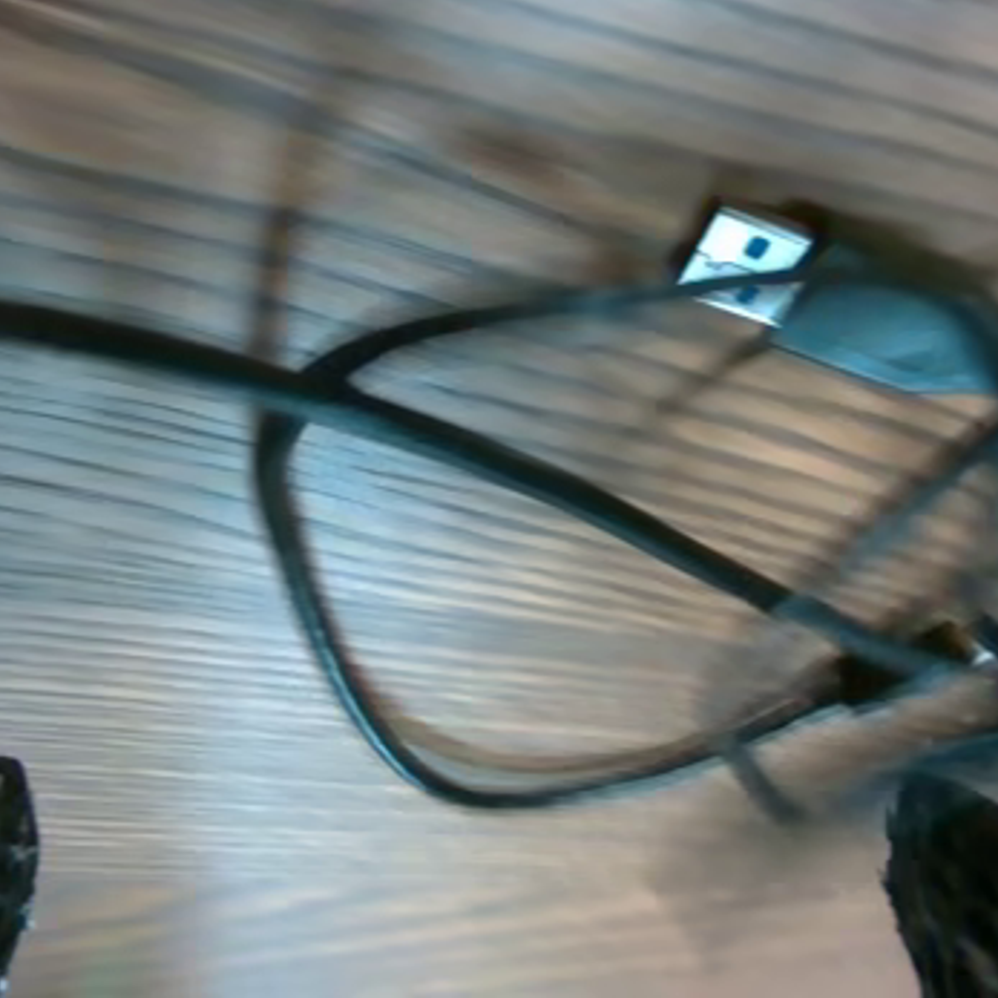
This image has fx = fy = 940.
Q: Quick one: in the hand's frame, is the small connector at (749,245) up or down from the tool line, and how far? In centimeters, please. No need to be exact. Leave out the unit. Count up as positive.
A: 5
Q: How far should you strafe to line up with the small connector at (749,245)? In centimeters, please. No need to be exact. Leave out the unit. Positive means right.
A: 3
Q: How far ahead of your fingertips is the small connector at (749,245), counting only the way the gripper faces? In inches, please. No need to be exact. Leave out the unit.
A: 2
